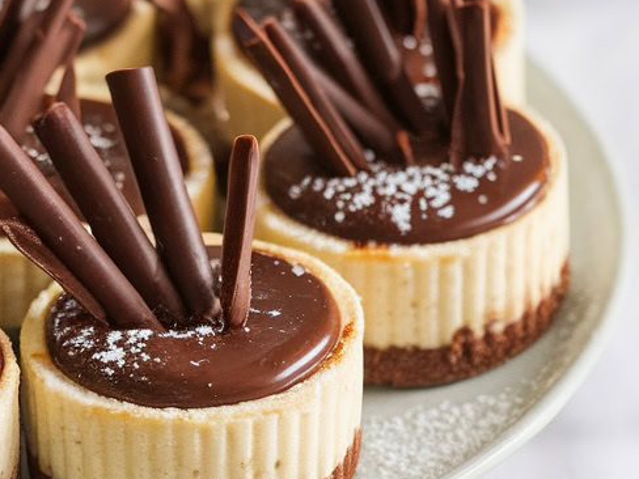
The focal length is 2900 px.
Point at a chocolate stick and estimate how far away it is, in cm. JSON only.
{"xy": [164, 187], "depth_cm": 57.0}
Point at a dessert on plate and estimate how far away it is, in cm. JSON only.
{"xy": [411, 172], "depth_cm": 61.1}
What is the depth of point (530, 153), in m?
0.616
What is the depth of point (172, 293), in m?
0.569
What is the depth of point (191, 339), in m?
0.563
